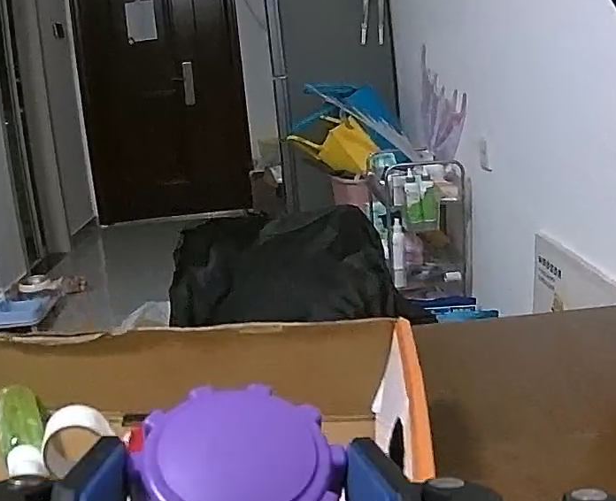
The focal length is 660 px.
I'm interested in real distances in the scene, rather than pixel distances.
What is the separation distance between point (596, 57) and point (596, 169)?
0.687 ft

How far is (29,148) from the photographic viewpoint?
369.4 cm

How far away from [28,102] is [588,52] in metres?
3.499

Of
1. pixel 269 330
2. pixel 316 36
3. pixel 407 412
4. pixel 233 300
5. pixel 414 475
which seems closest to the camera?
pixel 414 475

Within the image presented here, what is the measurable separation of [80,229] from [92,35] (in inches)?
55.34

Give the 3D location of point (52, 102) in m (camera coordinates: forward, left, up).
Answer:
(4.018, 1.646, 0.994)

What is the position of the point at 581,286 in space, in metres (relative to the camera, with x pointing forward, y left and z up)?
(1.225, -0.541, -0.063)

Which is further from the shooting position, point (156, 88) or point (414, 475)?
point (156, 88)

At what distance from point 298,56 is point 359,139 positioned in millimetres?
576

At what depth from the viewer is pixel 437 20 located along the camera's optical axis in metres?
2.119

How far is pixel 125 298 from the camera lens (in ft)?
10.061

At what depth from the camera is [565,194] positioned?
1.296 m

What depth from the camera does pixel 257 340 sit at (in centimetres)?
41.3

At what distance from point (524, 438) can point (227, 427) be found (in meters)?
0.298

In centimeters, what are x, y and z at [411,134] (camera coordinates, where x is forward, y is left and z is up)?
(270.3, -43.6, 48.1)

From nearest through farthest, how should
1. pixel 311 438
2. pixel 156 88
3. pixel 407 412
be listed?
pixel 311 438, pixel 407 412, pixel 156 88

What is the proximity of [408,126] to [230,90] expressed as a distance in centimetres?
214.1

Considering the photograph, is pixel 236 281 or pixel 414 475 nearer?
pixel 414 475

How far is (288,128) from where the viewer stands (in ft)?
9.739

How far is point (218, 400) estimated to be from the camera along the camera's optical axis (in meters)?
0.148

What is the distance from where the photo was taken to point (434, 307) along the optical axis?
192.2 centimetres

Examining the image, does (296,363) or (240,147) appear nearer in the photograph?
(296,363)

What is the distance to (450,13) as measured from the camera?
1.980 metres
